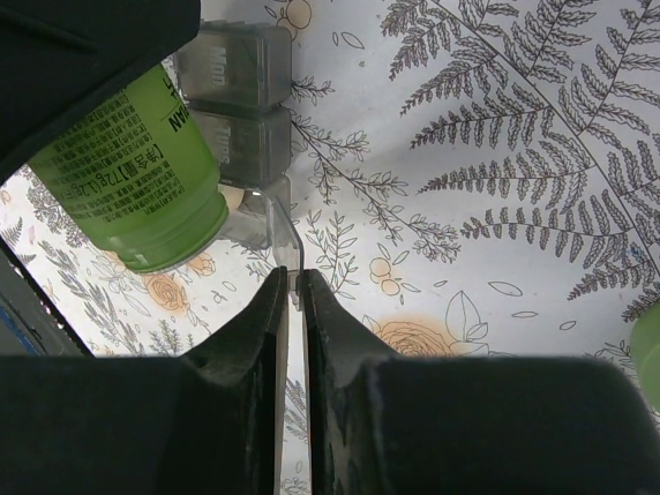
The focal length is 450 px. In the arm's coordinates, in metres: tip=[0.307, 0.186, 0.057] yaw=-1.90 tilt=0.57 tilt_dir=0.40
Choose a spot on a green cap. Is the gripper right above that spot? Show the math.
Green cap: pixel (646, 338)
Where the gripper would land: (342, 219)
Error right in the image ≈ 0.113 m
Error up in the image ≈ -0.021 m
Image right, in the arm's axes = (cos(yaw), sin(yaw)) = (cos(-1.90), sin(-1.90)) = (-0.323, -0.946)
Image up, in the arm's axes = (-sin(yaw), cos(yaw)) = (0.946, -0.323)
Move = error right · image right + error up · image up = 0.113 · (-0.323, -0.946) + (-0.021) · (0.946, -0.323) = (-0.056, -0.100) m
Target = tip + move = (0.307, 0.186) + (-0.056, -0.100) = (0.251, 0.086) m
Length of the move = √((-0.056)² + (-0.100)²) = 0.115 m
Lined up (within 0.02 m)? 0.115 ≥ 0.02, so no
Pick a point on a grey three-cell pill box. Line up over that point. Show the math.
Grey three-cell pill box: pixel (237, 62)
Where the gripper would land: (342, 219)
Error right in the image ≈ -0.031 m
Error up in the image ≈ 0.065 m
Image right, in the arm's axes = (cos(yaw), sin(yaw)) = (cos(-1.90), sin(-1.90)) = (-0.323, -0.946)
Image up, in the arm's axes = (-sin(yaw), cos(yaw)) = (0.946, -0.323)
Move = error right · image right + error up · image up = -0.031 · (-0.323, -0.946) + 0.065 · (0.946, -0.323) = (0.072, 0.008) m
Target = tip + move = (0.307, 0.186) + (0.072, 0.008) = (0.379, 0.194) m
Length of the move = √(0.072² + 0.008²) = 0.072 m
Lined up to begin with (within 0.02 m)? 0.072 ≥ 0.02, so no
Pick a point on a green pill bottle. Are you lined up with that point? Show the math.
Green pill bottle: pixel (134, 172)
Where the gripper would land: (342, 219)
Error right in the image ≈ -0.040 m
Error up in the image ≈ 0.039 m
Image right, in the arm's axes = (cos(yaw), sin(yaw)) = (cos(-1.90), sin(-1.90)) = (-0.323, -0.946)
Image up, in the arm's axes = (-sin(yaw), cos(yaw)) = (0.946, -0.323)
Move = error right · image right + error up · image up = -0.040 · (-0.323, -0.946) + 0.039 · (0.946, -0.323) = (0.050, 0.025) m
Target = tip + move = (0.307, 0.186) + (0.050, 0.025) = (0.357, 0.211) m
Length of the move = √(0.050² + 0.025²) = 0.056 m
Lined up (within 0.02 m)? 0.056 ≥ 0.02, so no
